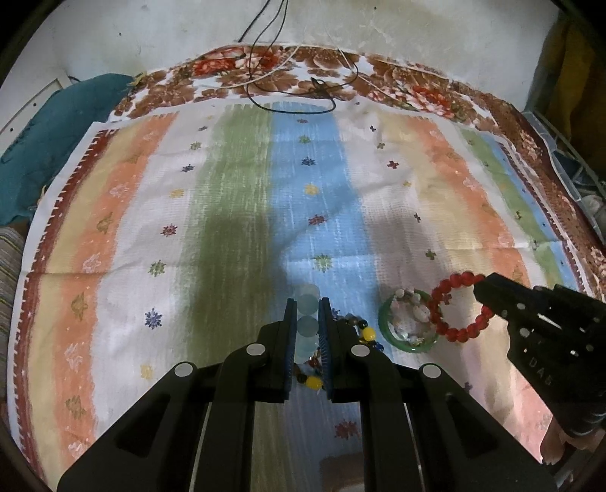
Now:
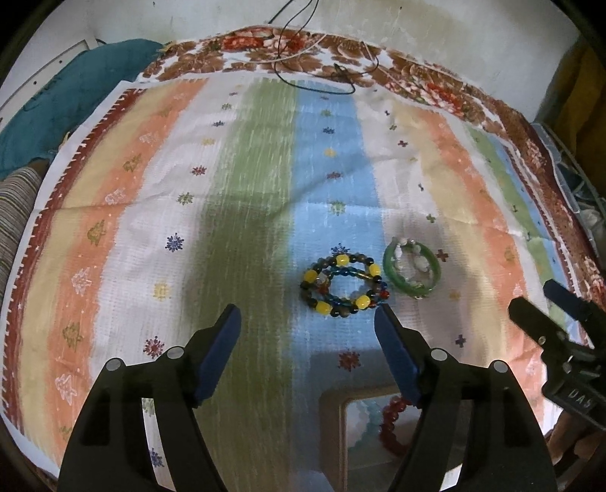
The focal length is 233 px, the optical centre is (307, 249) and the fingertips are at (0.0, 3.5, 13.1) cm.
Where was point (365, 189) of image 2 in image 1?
[354, 232]
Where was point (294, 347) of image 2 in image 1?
[286, 422]
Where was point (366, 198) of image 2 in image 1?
[355, 244]
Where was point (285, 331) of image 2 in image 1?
[275, 408]
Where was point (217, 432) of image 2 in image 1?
out of view
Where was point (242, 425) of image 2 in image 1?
out of view
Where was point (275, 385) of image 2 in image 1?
[272, 459]
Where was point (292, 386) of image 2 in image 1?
[289, 460]
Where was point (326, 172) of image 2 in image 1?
[308, 217]
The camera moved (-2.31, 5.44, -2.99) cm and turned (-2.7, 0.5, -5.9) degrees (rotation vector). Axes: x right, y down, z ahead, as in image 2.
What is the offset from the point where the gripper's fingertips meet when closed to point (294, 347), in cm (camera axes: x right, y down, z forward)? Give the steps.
In image 1: (286, 422)
Lens distortion: too large to triangulate
Estimated depth ≈ 19.9 cm
Right of the camera ≈ -1.2 cm
Down from the camera ≈ 8.9 cm
Offset = (right, down, depth) − fingertips = (-1.2, 8.9, 19.9) − (0.0, 3.5, 13.1) = (-1.2, 5.4, 6.8) cm
Would the fingertips close on that exact spot? no
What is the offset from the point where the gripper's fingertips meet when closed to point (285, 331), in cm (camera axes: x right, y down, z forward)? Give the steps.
In image 1: (275, 408)
Lens distortion: too large to triangulate
Estimated depth ≈ 20.5 cm
Right of the camera ≈ -2.0 cm
Down from the camera ≈ 7.5 cm
Offset = (right, down, depth) − fingertips = (-2.0, 7.5, 20.5) − (0.0, 3.5, 13.1) = (-2.0, 4.0, 7.4) cm
Would the fingertips close on that exact spot? no
